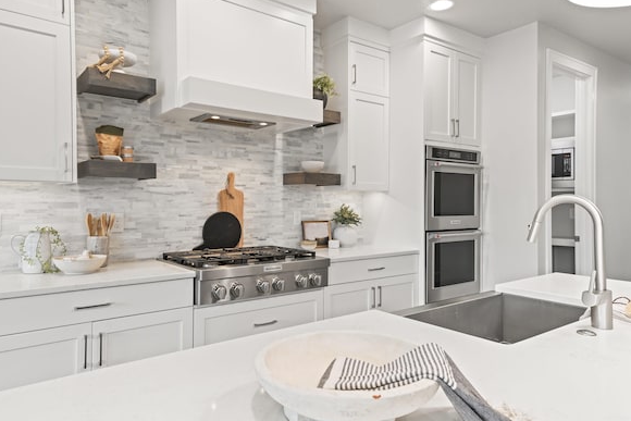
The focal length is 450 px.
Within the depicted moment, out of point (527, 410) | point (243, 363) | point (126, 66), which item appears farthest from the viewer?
point (126, 66)

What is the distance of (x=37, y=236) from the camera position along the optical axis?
7.31ft

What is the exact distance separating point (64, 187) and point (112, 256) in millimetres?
466

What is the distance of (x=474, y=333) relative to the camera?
182 centimetres

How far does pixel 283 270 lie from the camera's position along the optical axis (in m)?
2.63

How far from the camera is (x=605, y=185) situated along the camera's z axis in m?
4.37

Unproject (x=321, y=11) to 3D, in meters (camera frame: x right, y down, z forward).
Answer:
(0.04, -1.48, 3.35)

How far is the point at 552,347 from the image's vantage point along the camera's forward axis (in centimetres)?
120

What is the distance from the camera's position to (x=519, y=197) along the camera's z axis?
12.0 feet

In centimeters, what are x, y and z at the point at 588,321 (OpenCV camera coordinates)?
(87, 35, 146)

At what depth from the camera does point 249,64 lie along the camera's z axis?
2.74 m

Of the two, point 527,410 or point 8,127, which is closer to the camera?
point 527,410

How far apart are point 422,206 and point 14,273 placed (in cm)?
267

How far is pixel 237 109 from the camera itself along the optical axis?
8.42ft

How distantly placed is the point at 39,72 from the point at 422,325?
6.84 ft

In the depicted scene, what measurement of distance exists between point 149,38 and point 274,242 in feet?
5.26

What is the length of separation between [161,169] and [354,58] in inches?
67.1

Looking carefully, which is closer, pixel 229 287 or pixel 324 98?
pixel 229 287

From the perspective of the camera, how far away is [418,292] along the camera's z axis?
11.4ft

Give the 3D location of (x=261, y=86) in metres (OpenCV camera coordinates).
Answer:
(-0.33, -0.77, 2.79)

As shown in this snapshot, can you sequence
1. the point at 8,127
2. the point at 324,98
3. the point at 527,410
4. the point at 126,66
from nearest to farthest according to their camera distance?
the point at 527,410 < the point at 8,127 < the point at 126,66 < the point at 324,98

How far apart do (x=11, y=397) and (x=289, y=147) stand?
279 centimetres

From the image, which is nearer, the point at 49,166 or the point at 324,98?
the point at 49,166
